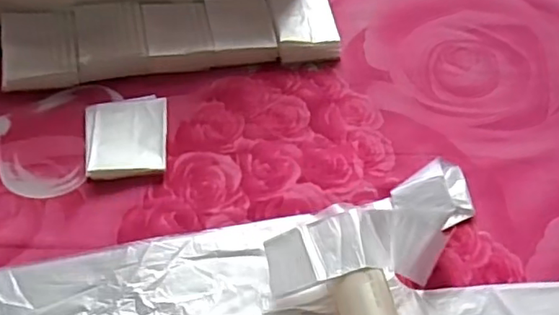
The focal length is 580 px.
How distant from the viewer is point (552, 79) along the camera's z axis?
57.3 centimetres

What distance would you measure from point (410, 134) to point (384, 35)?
0.450 ft

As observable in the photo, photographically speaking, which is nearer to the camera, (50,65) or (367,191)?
(367,191)

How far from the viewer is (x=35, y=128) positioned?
536mm

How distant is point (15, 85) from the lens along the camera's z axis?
54.6 cm

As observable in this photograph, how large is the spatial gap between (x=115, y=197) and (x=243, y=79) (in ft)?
0.56

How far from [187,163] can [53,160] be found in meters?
0.12

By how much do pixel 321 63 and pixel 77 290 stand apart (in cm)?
31.1

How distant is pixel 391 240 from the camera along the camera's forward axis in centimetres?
42.3

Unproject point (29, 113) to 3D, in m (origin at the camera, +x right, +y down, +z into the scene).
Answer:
(-0.230, -0.041, 0.545)

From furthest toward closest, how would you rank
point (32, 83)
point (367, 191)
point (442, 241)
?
point (32, 83) > point (367, 191) > point (442, 241)

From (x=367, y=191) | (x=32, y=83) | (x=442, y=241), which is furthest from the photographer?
(x=32, y=83)

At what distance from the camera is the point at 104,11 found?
0.59 m

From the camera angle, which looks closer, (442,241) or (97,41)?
(442,241)

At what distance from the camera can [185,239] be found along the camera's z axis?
18.25 inches

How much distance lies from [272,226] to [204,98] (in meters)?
0.16

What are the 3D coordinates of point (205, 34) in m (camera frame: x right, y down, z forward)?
(-0.073, -0.122, 0.578)

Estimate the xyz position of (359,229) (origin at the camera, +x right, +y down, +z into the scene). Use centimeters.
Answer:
(5.9, 5.3, 42.4)

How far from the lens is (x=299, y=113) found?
1.794 feet

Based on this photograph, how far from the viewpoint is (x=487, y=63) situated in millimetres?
592

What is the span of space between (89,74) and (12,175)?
118 mm

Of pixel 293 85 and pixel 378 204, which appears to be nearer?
pixel 378 204

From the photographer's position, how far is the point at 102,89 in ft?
1.83
